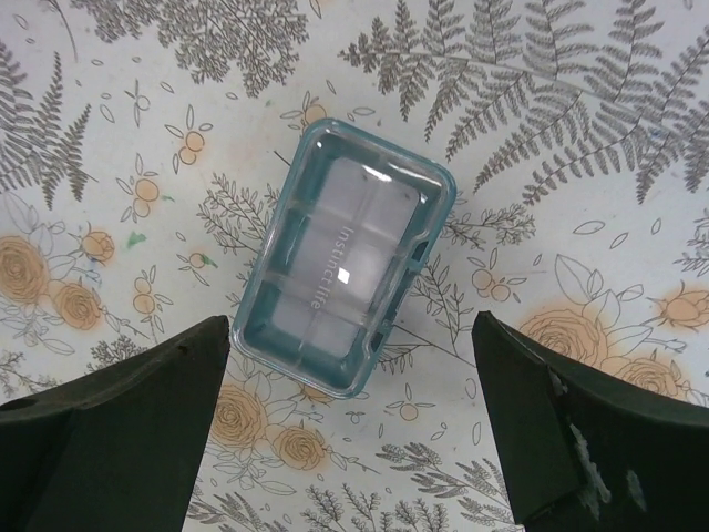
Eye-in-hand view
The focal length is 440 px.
How far does the camera sit from the spot at pixel [247, 121] (millimeters)? Leave out the unit.
201
Okay, the spot at pixel [195, 290] versus the spot at pixel [482, 92]: which one's closer to the camera?
spot at pixel [482, 92]
Given the spot at pixel [434, 412] and the spot at pixel [65, 376], return the one farther from the camera.
spot at pixel [65, 376]
